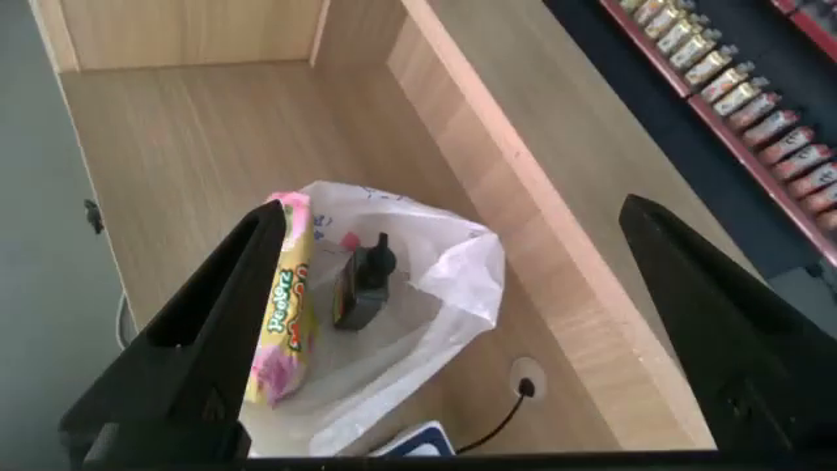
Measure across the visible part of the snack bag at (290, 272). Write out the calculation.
True size ≈ 19.4 cm
Endpoints: (275, 405), (300, 193)
Apparent size = √((300 − 275)² + (405 − 193)²) = 213 px
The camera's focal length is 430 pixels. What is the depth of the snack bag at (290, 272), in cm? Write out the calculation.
Depth = focal length × true size / apparent size = 430 × 19.4 / 213 = 39.2 cm
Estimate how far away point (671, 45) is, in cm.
164.9
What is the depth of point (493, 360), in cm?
50.2
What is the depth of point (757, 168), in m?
1.468
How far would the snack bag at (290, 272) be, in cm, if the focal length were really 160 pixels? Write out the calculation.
Depth = focal length × true size / apparent size = 160 × 19.4 / 213 = 14.6 cm
